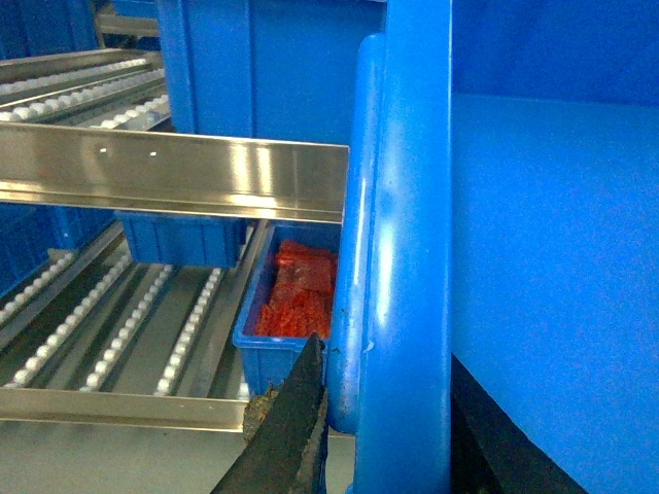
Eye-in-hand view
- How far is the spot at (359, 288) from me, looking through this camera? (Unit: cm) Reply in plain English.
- Maybe 7.8cm.
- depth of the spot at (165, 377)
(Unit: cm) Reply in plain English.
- Estimated at 91.3cm.
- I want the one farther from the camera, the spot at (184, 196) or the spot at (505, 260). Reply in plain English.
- The spot at (184, 196) is further.
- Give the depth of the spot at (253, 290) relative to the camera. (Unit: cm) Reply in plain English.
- 90.8cm from the camera.
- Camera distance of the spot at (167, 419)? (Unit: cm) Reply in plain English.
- About 83.5cm from the camera.
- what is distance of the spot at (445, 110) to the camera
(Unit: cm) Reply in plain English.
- It's roughly 8.6cm from the lens.
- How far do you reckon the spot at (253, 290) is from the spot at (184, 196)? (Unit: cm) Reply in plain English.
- About 43.3cm.
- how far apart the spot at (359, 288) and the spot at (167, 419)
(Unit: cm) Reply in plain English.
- About 89.3cm apart.
